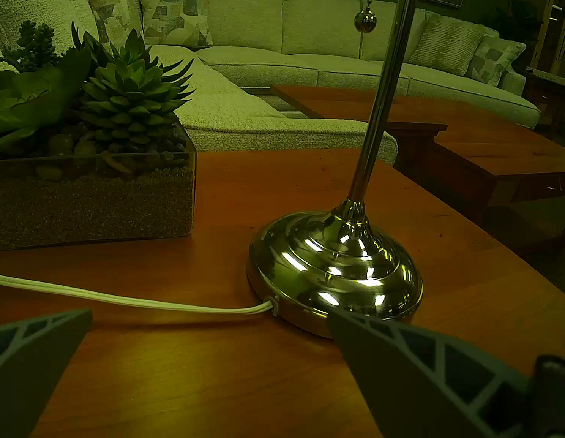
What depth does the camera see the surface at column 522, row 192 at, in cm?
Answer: Relative to the camera, the surface at column 522, row 192 sits at a depth of 127.3 centimetres.
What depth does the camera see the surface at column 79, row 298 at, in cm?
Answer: Relative to the camera, the surface at column 79, row 298 sits at a depth of 24.8 centimetres.
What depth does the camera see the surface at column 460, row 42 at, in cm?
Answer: Relative to the camera, the surface at column 460, row 42 sits at a depth of 269.5 centimetres.
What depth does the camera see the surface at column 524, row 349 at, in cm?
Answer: Relative to the camera, the surface at column 524, row 349 sits at a depth of 30.6 centimetres.
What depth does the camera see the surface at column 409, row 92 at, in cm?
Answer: Relative to the camera, the surface at column 409, row 92 sits at a depth of 237.5 centimetres.
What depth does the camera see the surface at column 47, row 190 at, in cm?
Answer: Relative to the camera, the surface at column 47, row 190 sits at a depth of 26.2 centimetres.
